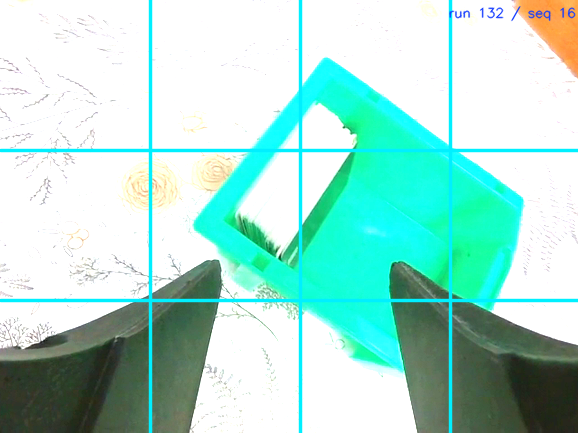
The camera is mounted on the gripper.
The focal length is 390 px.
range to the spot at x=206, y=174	0.263 metres
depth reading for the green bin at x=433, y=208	0.254 metres
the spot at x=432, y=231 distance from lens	0.275 metres
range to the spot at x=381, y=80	0.312 metres
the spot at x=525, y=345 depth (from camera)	0.069 metres
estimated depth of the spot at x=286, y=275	0.176 metres
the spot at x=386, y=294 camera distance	0.262 metres
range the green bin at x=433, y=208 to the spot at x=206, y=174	0.153 metres
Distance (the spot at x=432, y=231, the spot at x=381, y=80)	0.130 metres
